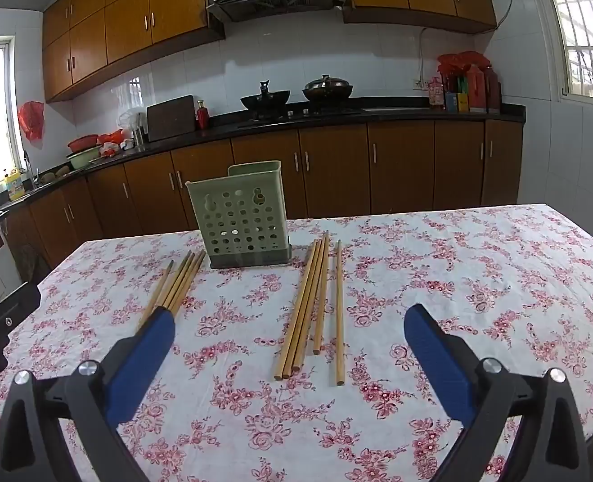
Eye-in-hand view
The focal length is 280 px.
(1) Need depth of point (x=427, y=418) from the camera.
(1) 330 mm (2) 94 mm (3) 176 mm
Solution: 3
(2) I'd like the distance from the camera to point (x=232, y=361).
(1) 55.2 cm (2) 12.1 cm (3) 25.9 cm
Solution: 3
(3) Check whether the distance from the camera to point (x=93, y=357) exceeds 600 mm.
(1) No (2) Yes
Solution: 1
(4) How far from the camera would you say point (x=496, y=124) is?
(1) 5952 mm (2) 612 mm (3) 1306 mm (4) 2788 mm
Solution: 3
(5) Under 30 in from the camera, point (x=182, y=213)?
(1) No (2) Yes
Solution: 1
